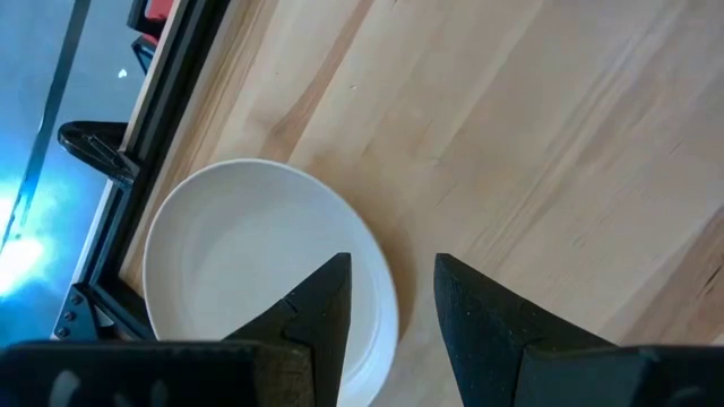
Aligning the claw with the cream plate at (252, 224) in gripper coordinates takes 0.09 m left and 0.05 m down.
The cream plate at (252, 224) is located 0.19 m from the end effector's fingertips.
